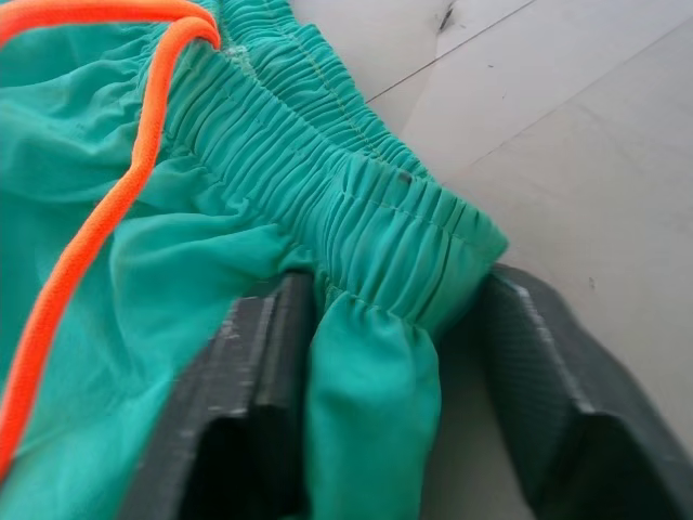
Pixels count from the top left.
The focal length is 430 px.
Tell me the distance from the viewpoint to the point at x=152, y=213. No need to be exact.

4 inches

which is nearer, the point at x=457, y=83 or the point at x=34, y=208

The point at x=34, y=208

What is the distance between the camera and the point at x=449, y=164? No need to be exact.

4 inches

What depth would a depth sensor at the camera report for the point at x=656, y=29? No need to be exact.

5 inches

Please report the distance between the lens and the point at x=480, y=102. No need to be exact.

5 inches

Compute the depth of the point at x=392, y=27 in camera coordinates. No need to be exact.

6 inches

